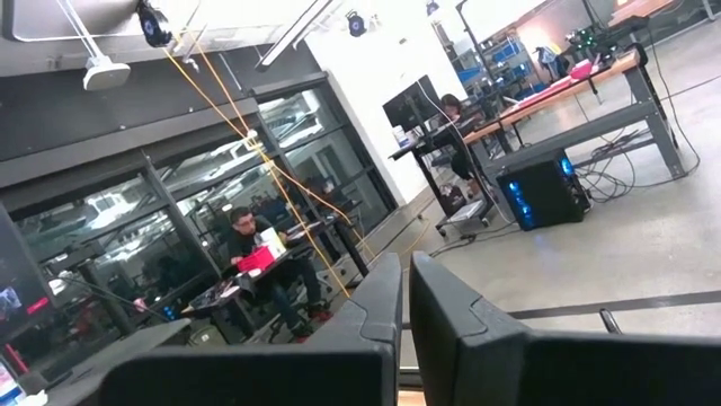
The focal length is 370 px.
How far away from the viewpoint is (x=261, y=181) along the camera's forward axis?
4.099m

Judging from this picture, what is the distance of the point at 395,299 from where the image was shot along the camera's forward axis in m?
0.073

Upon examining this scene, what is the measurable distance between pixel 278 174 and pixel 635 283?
10.845 ft

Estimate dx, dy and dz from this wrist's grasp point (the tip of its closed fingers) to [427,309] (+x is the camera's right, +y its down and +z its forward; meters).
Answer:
(0.002, 0.004, -0.032)

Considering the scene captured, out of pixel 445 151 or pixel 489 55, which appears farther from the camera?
pixel 445 151

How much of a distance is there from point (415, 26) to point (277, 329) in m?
4.063

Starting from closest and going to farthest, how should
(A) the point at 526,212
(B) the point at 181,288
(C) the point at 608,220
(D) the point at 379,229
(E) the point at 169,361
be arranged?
(E) the point at 169,361
(C) the point at 608,220
(A) the point at 526,212
(B) the point at 181,288
(D) the point at 379,229

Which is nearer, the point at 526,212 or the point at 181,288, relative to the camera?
the point at 526,212

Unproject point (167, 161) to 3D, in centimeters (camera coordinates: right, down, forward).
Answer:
(-196.7, -41.7, 356.8)

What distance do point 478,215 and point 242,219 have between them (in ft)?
7.380

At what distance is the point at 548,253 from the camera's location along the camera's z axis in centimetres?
256.1

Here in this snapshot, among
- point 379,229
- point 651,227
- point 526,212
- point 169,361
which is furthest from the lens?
point 379,229

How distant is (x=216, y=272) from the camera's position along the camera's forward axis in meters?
3.638

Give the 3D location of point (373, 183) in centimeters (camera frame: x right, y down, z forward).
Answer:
(8.9, -30.2, 527.4)

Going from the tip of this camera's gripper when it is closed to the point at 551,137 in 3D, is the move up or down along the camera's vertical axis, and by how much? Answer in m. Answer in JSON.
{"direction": "up", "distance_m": 0.538}

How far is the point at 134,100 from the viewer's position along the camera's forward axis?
3362 mm

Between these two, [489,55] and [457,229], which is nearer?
[489,55]

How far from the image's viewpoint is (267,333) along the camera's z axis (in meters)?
3.535

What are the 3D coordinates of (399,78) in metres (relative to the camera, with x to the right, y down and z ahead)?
(0.437, -1.713, 4.969)

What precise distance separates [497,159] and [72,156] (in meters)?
3.542

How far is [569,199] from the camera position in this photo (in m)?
2.718

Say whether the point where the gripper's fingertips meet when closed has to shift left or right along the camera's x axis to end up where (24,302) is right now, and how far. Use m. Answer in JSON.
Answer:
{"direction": "left", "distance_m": 0.916}

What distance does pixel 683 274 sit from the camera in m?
1.722

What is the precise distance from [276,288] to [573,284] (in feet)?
7.805

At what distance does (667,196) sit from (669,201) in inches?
2.86

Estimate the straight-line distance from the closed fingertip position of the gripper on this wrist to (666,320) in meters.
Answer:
1.959

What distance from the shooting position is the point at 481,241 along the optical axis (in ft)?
11.094
